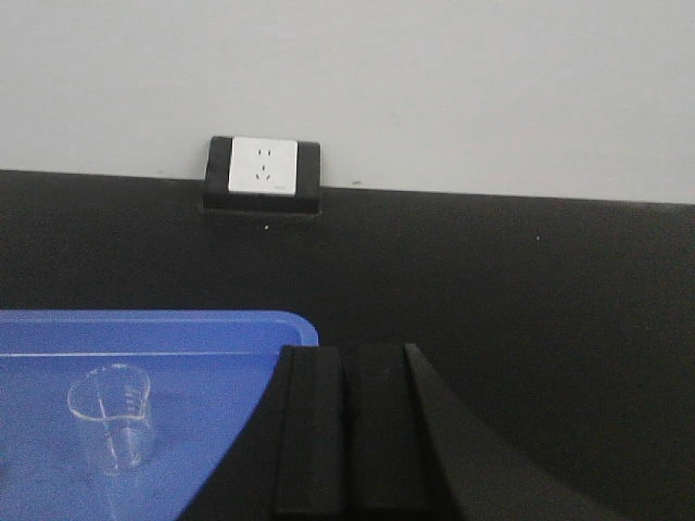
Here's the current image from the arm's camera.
Operator: which is deeper the spot at (581,86) or the spot at (144,305)
Robot: The spot at (581,86)
Operator: what is distance of the spot at (239,114) to the camera
Robot: 70.2 cm
Operator: Using depth, how far is the spot at (239,114) from the spot at (417,263)?
Robot: 30.7 cm
Operator: From where the camera is, is the spot at (417,263) the more distant one compared to the spot at (278,327)?
Robot: Yes
Operator: what is distance of the spot at (631,379) to the camera
Robot: 48.3 cm
Operator: Depth reading at the spot at (93,342)?
Robot: 43.9 cm
Operator: Judging from the image, how far is the spot at (278,327) from the spot at (144,305)?
Robot: 14.2 cm
